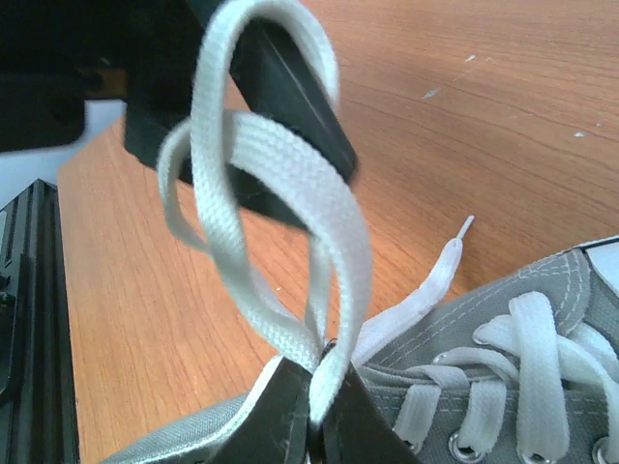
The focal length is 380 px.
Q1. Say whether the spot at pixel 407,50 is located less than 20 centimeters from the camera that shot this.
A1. No.

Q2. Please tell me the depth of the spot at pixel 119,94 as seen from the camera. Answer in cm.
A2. 11.0 centimeters.

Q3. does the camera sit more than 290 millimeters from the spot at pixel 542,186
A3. No.

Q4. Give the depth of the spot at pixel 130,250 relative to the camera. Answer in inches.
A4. 12.8 inches.

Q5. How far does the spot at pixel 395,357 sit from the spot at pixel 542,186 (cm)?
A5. 12.3 centimeters.

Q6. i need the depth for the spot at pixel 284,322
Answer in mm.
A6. 82 millimeters.

